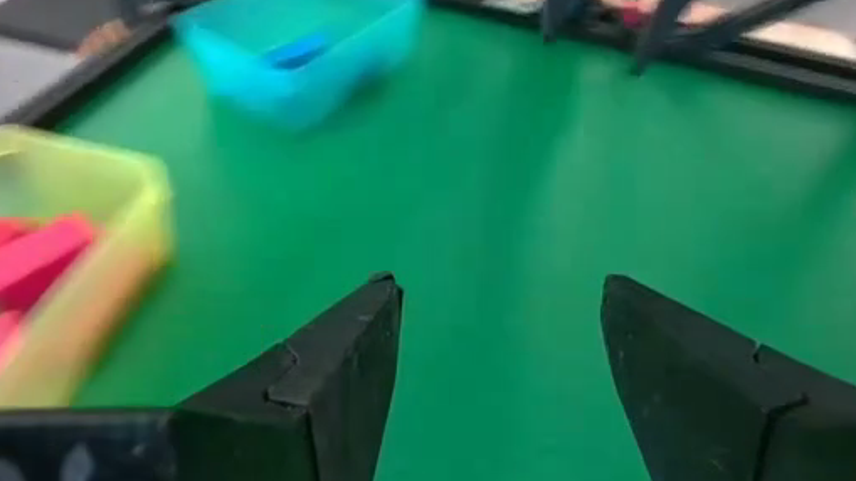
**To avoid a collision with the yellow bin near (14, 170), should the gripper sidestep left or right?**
right

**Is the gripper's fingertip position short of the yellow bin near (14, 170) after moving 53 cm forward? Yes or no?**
no

